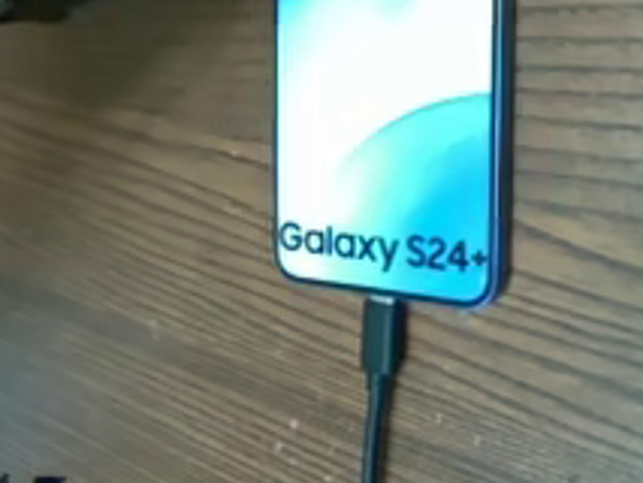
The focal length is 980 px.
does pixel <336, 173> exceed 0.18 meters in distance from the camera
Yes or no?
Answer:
yes
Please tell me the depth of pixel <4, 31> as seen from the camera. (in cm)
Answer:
37.4 centimeters
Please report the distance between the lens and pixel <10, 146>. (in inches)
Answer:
14.9 inches
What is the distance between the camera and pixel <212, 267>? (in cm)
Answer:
32.6 centimeters
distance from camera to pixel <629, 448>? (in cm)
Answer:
25.0 centimeters
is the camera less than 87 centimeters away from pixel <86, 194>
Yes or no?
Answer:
yes
